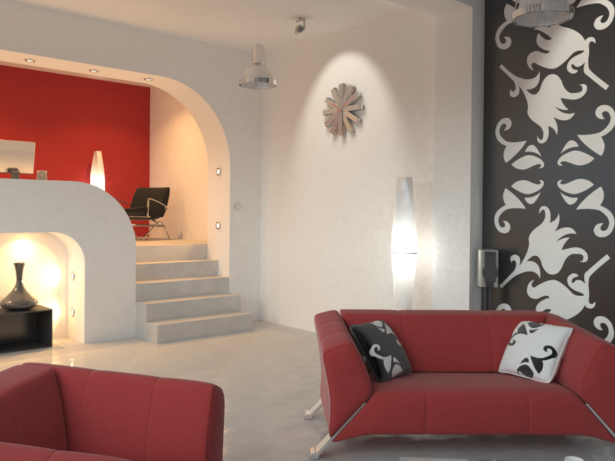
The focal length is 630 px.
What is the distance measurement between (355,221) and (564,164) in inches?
95.1

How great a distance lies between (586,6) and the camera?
519 centimetres

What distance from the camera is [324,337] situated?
3.93m

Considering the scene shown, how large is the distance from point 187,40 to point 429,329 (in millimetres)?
4879

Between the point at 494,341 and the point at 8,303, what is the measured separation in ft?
15.5

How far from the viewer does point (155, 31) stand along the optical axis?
7.20 metres

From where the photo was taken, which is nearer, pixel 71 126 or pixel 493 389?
pixel 493 389

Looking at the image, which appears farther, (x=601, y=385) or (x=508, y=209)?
(x=508, y=209)

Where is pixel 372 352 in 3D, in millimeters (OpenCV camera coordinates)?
(401, 755, 3971)

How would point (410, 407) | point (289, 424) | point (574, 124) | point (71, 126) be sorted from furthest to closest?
point (71, 126), point (574, 124), point (289, 424), point (410, 407)

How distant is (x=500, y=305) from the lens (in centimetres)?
580

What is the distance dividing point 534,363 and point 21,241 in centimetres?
527

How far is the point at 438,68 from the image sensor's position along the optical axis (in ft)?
19.8

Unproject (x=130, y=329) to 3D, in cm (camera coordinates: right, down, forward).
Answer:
(-200, 111, 713)

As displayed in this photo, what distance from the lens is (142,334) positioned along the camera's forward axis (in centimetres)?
704

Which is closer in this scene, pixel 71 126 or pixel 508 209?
pixel 508 209

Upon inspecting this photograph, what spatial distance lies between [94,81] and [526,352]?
8060 mm

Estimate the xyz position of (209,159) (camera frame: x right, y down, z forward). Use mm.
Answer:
(-1289, -935, 8318)

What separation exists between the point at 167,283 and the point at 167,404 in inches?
191

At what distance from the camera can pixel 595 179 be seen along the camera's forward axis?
5.17m

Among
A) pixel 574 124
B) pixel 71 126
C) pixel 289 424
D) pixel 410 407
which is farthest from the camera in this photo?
pixel 71 126

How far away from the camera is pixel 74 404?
2.74 m

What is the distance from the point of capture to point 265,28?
7.08 meters
